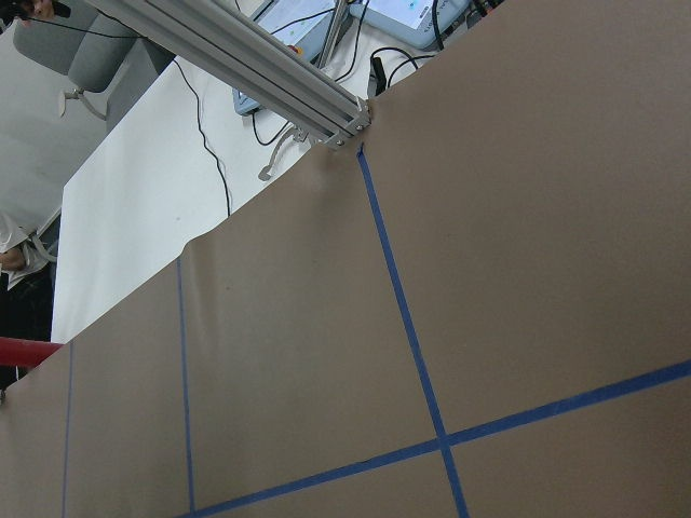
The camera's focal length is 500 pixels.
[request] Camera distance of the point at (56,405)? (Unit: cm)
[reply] Approx. 102.5cm.
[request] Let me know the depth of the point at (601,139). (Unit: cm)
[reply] Approx. 42.6cm.
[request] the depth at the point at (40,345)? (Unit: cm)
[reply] Approx. 120.9cm.
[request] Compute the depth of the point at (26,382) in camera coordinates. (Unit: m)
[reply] Approx. 1.167m.
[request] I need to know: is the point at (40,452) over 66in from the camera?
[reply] No.
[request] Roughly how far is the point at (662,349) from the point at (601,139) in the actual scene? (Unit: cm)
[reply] Approx. 18.0cm.
